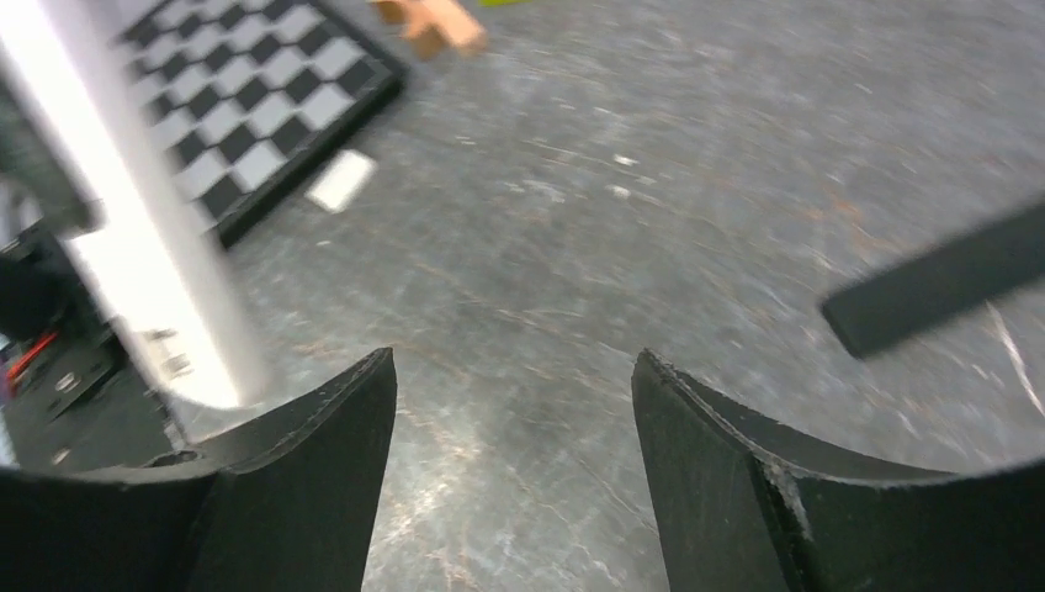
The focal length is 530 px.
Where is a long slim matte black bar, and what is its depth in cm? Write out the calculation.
Location: (988, 262)
Endpoints: (931, 251), (959, 313)
Apparent size = sqrt((959 - 931)^2 + (313 - 251)^2) = 68 px
Actual size: about 3.5 cm
Depth = focal length * actual size / apparent size = 530 * 3.5 / 68 = 27.3 cm
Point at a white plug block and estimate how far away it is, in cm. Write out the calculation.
Location: (346, 175)
Endpoints: (321, 206), (363, 154)
Apparent size = sqrt((363 - 321)^2 + (206 - 154)^2) = 67 px
Actual size: about 5.2 cm
Depth = focal length * actual size / apparent size = 530 * 5.2 / 67 = 41.1 cm
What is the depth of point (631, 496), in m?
0.28
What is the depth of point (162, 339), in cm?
15.2
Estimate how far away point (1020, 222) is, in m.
0.28
